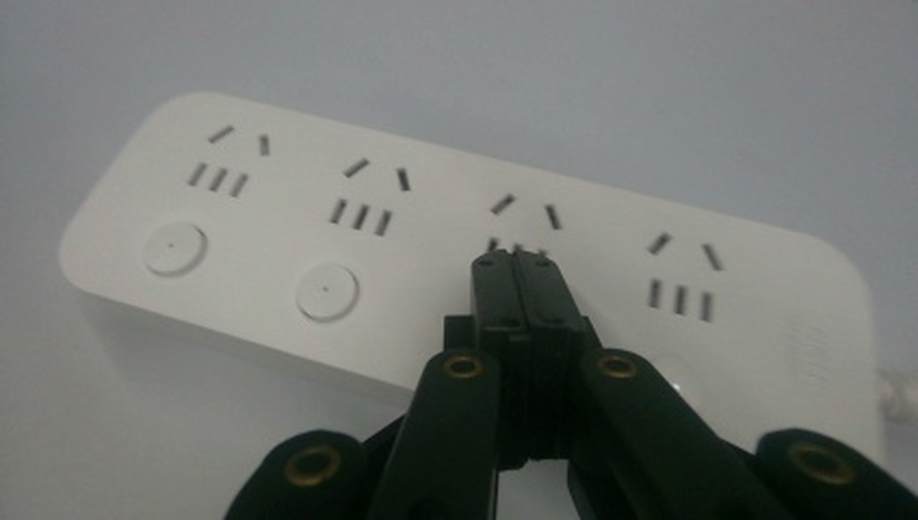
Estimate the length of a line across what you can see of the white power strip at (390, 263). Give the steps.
True size ≈ 20.2 cm
Endpoints: (92, 193), (874, 379)
Size in pixels = √((874 - 92)² + (379 - 193)²) = 804 px
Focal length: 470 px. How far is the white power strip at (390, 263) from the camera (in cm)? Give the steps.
Depth = focal length × true size / size in pixels = 470 × 20.2 / 804 = 11.8 cm
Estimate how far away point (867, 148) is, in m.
0.176
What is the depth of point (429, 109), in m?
0.182
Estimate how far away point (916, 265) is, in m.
0.155
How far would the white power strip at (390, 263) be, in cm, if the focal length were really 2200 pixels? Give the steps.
Depth = focal length × true size / size in pixels = 2200 × 20.2 / 804 = 55.3 cm
